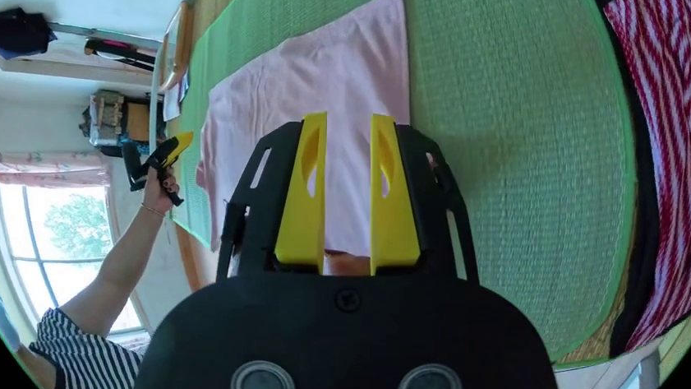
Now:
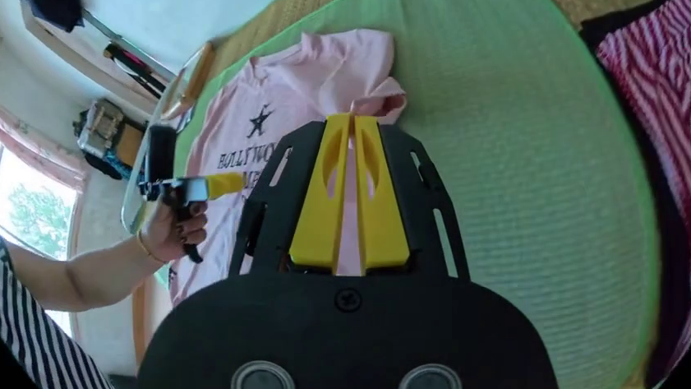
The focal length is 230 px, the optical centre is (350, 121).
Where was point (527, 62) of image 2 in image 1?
[527, 11]
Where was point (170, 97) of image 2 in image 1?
[163, 66]
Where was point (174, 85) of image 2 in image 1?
[163, 53]
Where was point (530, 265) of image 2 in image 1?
[515, 220]
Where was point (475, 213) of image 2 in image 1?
[468, 171]
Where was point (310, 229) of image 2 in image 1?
moved
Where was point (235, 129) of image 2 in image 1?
[234, 91]
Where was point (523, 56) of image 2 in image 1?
[523, 3]
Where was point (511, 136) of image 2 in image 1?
[505, 97]
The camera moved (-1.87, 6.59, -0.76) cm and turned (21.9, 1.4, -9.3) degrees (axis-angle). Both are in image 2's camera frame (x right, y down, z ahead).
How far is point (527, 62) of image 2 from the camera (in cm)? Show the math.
Match in image 1: (527, 11)
Lens distortion: too large to triangulate
Depth by eye: about 23.4 cm
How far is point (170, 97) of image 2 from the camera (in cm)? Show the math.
Match in image 1: (163, 66)
Lens distortion: too large to triangulate
Depth by eye: about 111.8 cm
